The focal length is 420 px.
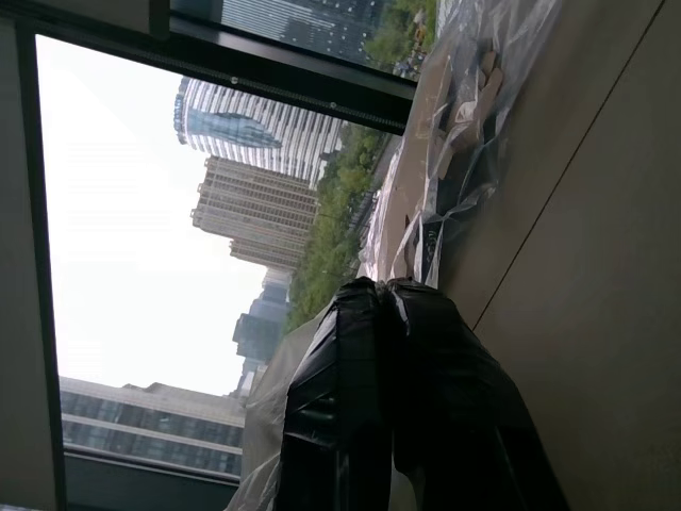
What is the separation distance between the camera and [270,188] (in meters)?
1.09

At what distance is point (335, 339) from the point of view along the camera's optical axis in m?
0.07

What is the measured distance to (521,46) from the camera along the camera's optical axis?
0.606ft

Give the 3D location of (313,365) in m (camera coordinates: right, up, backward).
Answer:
(-0.003, -0.017, -0.066)

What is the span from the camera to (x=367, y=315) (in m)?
0.07

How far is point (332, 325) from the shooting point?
72mm

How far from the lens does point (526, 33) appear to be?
183 mm

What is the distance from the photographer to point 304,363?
0.221 ft

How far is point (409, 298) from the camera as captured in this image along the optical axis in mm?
80

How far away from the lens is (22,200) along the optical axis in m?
0.90
